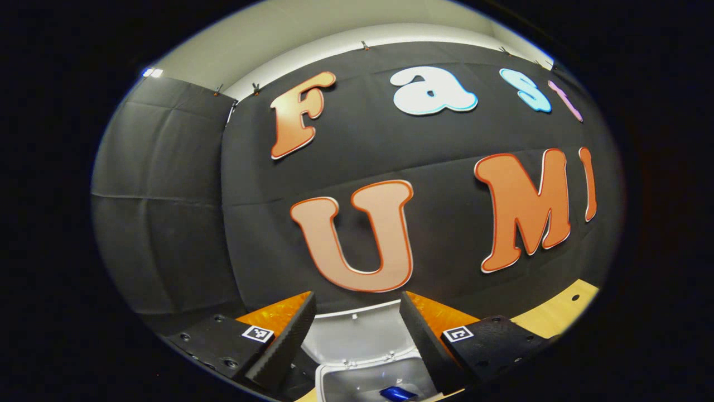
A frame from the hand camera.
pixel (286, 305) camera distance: 104mm
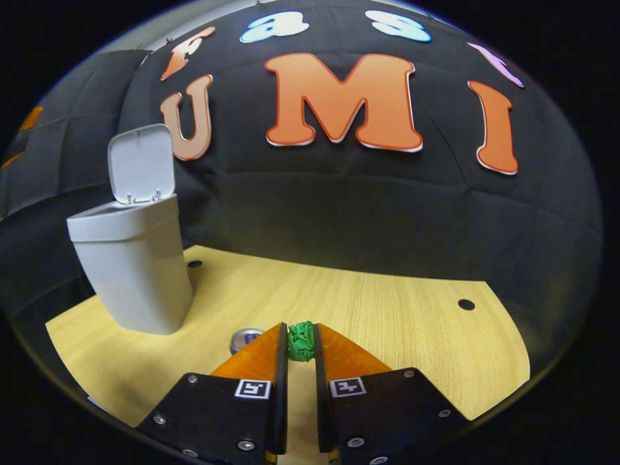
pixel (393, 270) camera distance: 515mm
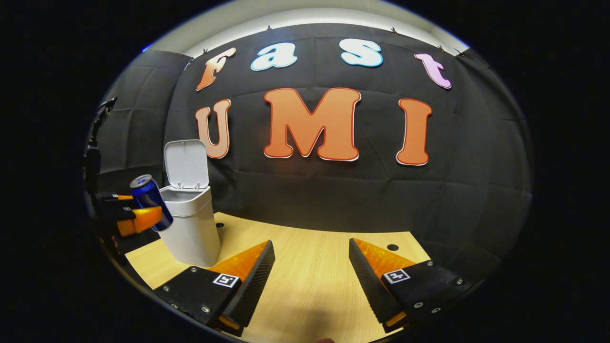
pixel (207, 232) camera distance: 362mm
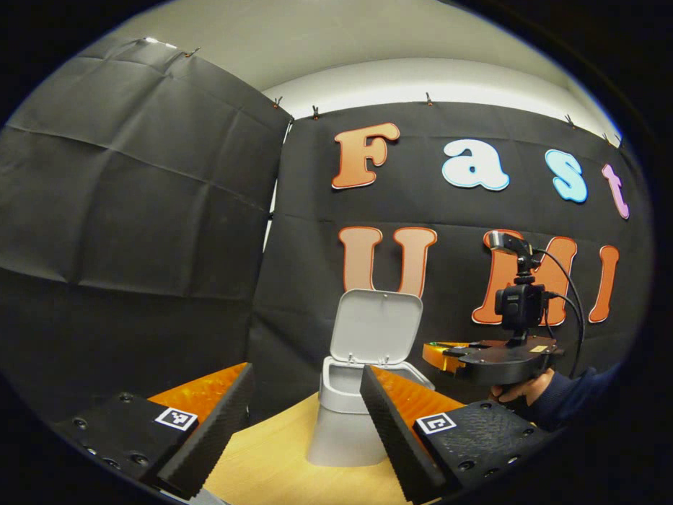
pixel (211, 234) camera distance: 714mm
